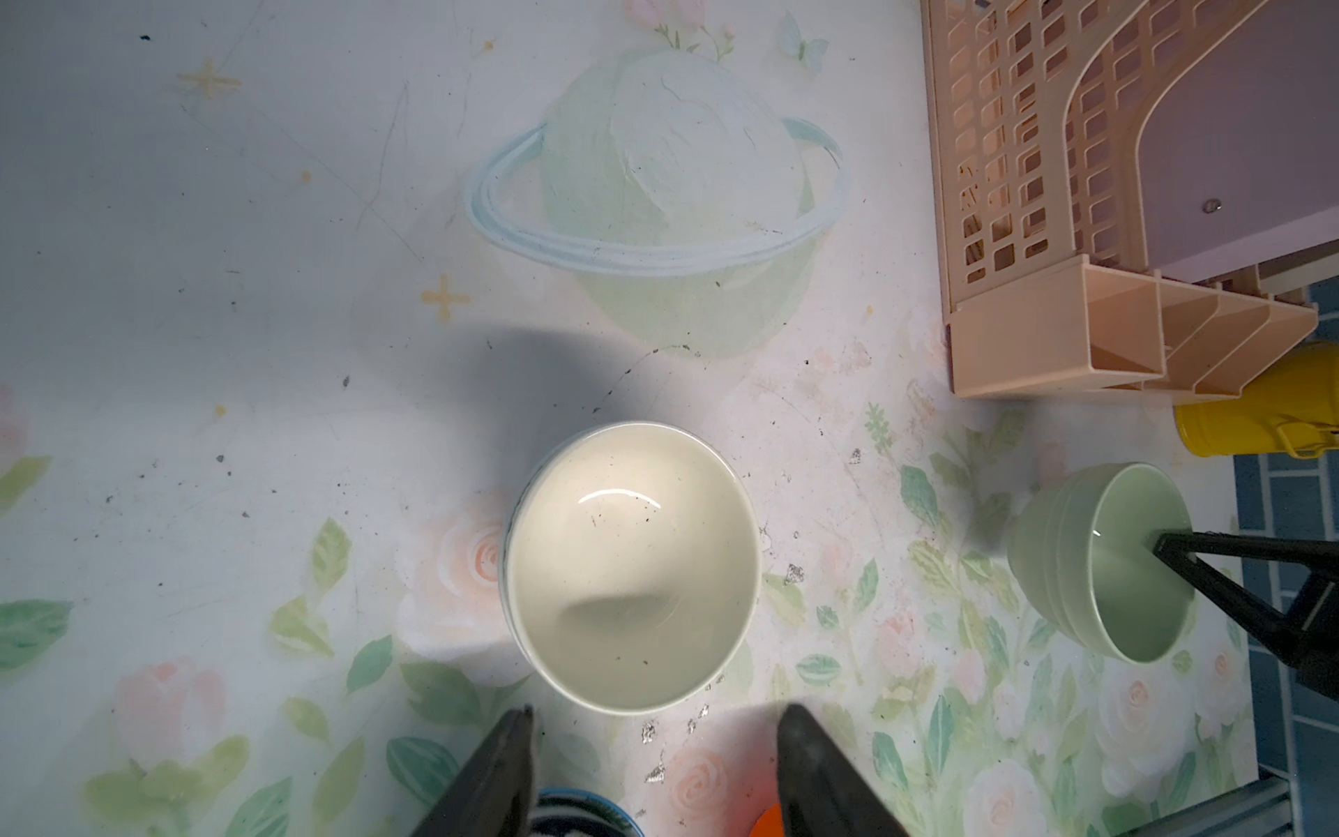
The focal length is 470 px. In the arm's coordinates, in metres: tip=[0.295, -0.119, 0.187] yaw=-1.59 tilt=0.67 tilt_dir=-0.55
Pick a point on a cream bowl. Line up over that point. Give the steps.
Cream bowl: pixel (632, 565)
Where the gripper would land: (545, 583)
Error right in the picture: about 0.049 m
Error up in the picture: about 0.004 m
Picture right, in the arm's axes = (cos(yaw), sin(yaw)) = (cos(-1.59), sin(-1.59)) = (-0.019, -1.000)
Picture up, in the arm's axes = (-sin(yaw), cos(yaw)) = (1.000, -0.019)
Move = error right * picture right + error up * picture up = 0.049 * (-0.019, -1.000) + 0.004 * (1.000, -0.019) = (0.003, -0.049) m
Goal = tip + move = (0.295, -0.119) + (0.003, -0.049) = (0.298, -0.168) m
Distance to move = sqrt(0.003^2 + (-0.049)^2) = 0.049 m
Already lined up (within 0.02 m)? 0.049 >= 0.02, so no
